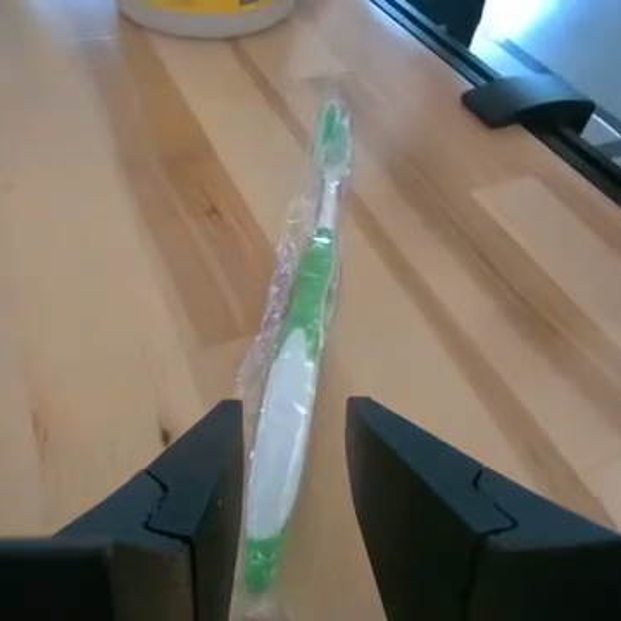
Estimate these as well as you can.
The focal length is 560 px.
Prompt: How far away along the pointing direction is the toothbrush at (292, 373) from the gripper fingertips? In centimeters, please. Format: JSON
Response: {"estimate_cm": 5}

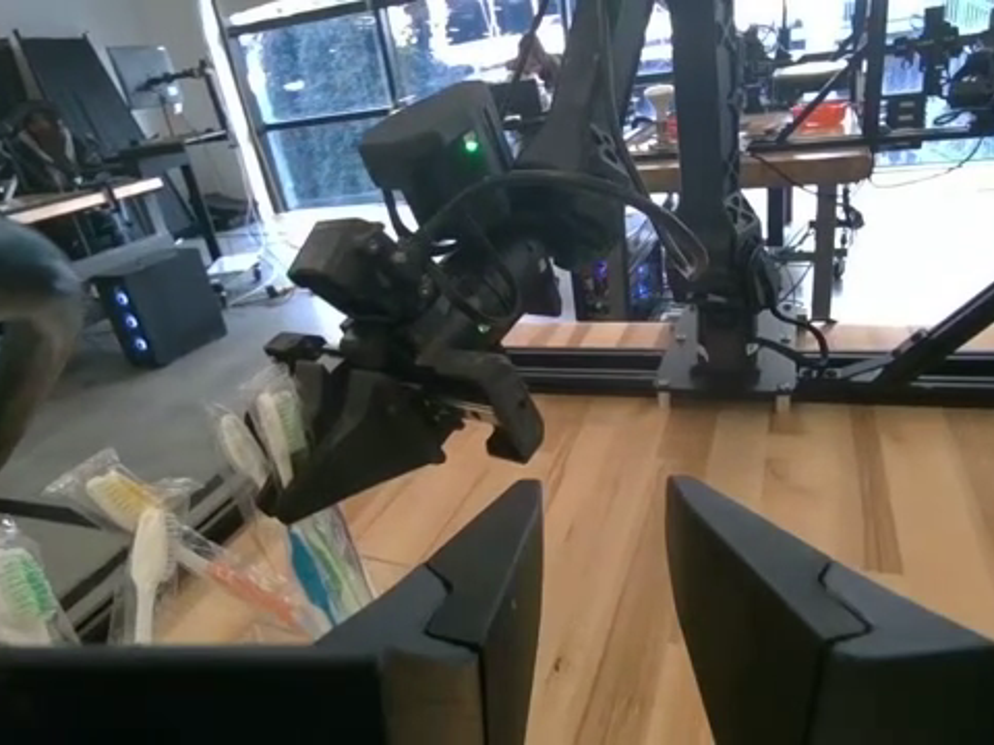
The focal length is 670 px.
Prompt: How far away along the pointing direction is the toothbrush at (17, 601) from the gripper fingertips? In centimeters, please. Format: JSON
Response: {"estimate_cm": 11}

